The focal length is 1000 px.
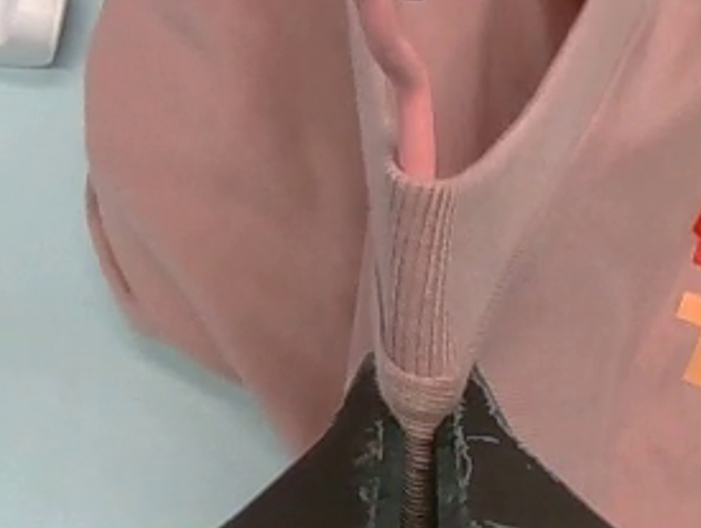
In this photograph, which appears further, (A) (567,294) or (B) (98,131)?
(B) (98,131)

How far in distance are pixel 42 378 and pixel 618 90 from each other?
0.20 metres

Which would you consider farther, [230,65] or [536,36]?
[230,65]

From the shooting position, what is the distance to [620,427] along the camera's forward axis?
232 mm

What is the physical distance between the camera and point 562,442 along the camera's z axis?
0.22 meters

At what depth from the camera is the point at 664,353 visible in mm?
237

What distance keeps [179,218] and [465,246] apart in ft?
0.53

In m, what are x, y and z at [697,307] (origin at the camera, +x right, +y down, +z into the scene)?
(0.085, 0.011, 0.239)

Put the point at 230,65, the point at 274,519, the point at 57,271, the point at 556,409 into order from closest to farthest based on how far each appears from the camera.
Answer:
the point at 274,519 → the point at 556,409 → the point at 230,65 → the point at 57,271

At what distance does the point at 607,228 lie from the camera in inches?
9.03

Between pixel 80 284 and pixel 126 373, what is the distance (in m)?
0.03

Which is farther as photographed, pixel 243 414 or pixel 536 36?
pixel 243 414

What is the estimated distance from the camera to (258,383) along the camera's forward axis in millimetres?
266

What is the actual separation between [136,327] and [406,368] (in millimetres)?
192

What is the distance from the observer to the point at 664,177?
235mm

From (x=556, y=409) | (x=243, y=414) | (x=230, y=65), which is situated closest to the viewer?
(x=556, y=409)

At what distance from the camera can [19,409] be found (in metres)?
0.33

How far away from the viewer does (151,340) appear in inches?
12.57

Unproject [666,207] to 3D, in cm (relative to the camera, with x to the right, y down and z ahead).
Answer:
(7.7, -1.4, 23.6)

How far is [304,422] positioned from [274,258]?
4.4cm

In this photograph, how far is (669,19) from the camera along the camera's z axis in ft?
0.79

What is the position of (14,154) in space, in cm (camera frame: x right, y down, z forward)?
(-11.3, -3.7, 34.6)

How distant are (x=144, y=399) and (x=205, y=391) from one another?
0.02 m
